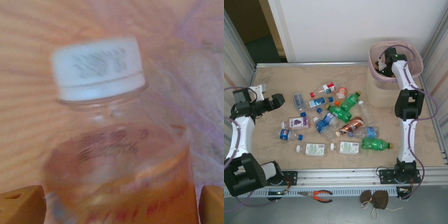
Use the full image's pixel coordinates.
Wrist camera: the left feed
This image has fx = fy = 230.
true distance the surface at x=206, y=61 to the surface at x=209, y=144 (millimetres) ... 53
the surface at x=206, y=61 camera depth (millimetres) ... 134
farther object (the surface at x=19, y=206 | the surface at x=213, y=101) ... surface at x=213, y=101
the surface at x=209, y=144 camera distance (millimetres) ... 143
measured depth of the surface at x=203, y=204 (millimetres) ... 89
measured depth of the surface at x=206, y=202 (millimetres) ... 86
measured depth of the surface at x=218, y=121 (millimetres) ... 139
